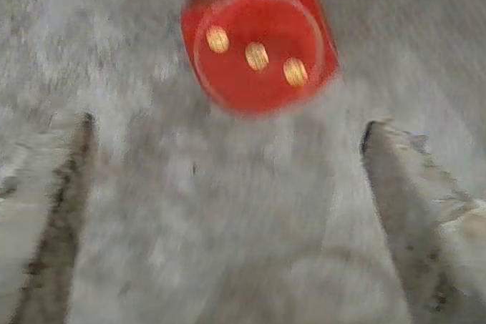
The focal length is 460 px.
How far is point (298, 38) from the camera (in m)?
0.154
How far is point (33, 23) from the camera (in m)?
0.225
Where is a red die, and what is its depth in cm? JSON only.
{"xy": [258, 33], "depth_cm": 15.5}
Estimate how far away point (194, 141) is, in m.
0.243
